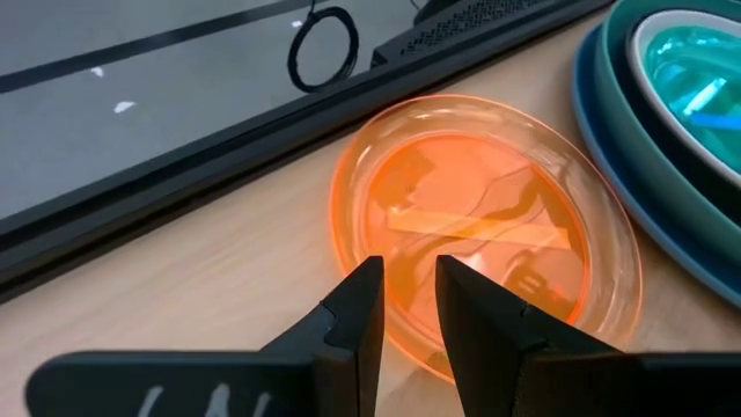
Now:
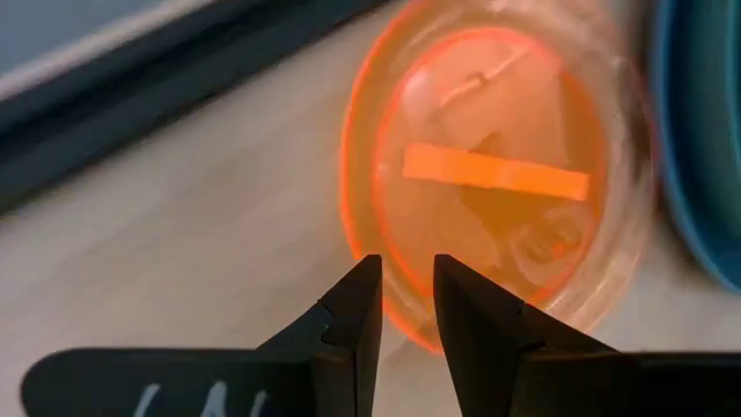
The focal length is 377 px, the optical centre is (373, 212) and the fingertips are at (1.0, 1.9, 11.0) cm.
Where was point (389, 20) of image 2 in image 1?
[360, 134]
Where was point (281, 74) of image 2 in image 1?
[271, 179]
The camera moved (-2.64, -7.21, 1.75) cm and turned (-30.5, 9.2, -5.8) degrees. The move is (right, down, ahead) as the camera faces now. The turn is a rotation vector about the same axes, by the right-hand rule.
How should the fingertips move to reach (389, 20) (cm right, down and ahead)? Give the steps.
Same point in image 1: (360, 134)
Lens distortion: small
Corrected for the turn = (360, 134) rotated by (30.5, -9.2, 5.8) degrees = (306, -140)
Disparity in y = -140 − 20 = -160 px
Pixels from centre = -140 − 212 = -352 px
Depth = (focal length × move down − pixels from centre × move ahead) ÷ disparity = (377 × (-7.21) − (-352) × 1.75) ÷ (-160) = (-2718.17 − (-616)) ÷ (-160) = -2102.17 ÷ (-160) = 13.1 cm
Right of the camera = (x − centre x) × depth ÷ focal length = (389 − 373) × 13.1 ÷ 377 = 0.6 cm
Down from the camera = (y − centre y) × depth ÷ focal length = (20 − 212) × 13.1 ÷ 377 = -6.7 cm
Offset = (right, down, depth) − fingertips = (0.6, -6.7, 13.1) − (1.0, 1.9, 11.0) = (-0.4, -8.6, 2.1) cm
Between the fingers? no
